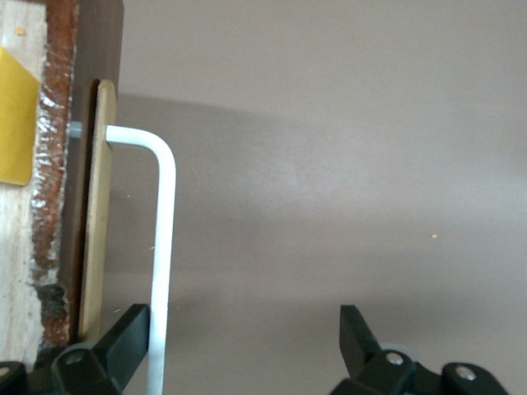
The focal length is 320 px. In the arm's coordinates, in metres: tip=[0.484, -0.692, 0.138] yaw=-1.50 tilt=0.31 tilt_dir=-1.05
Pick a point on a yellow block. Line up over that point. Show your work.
Yellow block: pixel (16, 116)
Spot straight below the gripper: (212, 273)
Gap right in the picture ≈ -0.087 m
Gap up in the picture ≈ 0.089 m
Picture right, in the arm's axes = (cos(yaw), sin(yaw)) = (cos(-1.50), sin(-1.50)) = (0.071, -0.997)
Picture up, in the arm's axes = (-sin(yaw), cos(yaw)) = (0.997, 0.071)
Move = gap right × picture right + gap up × picture up = -0.087 × (0.071, -0.997) + 0.089 × (0.997, 0.071) = (0.083, 0.093) m
Goal = tip + move = (0.484, -0.692) + (0.083, 0.093) = (0.567, -0.599) m
Length of the move = √(0.083² + 0.093²) = 0.125 m
Lined up to begin with (within 0.02 m)? 0.125 ≥ 0.02, so no
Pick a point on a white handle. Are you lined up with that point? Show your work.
White handle: pixel (165, 247)
Spot straight below the gripper: (212, 273)
Gap right in the picture ≈ -0.039 m
Gap up in the picture ≈ 0.042 m
Picture right, in the arm's axes = (cos(yaw), sin(yaw)) = (cos(-1.50), sin(-1.50)) = (0.071, -0.997)
Picture up, in the arm's axes = (-sin(yaw), cos(yaw)) = (0.997, 0.071)
Move = gap right × picture right + gap up × picture up = -0.039 × (0.071, -0.997) + 0.042 × (0.997, 0.071) = (0.039, 0.042) m
Goal = tip + move = (0.484, -0.692) + (0.039, 0.042) = (0.523, -0.650) m
Length of the move = √(0.039² + 0.042²) = 0.057 m
Lined up (within 0.02 m)? 0.057 ≥ 0.02, so no
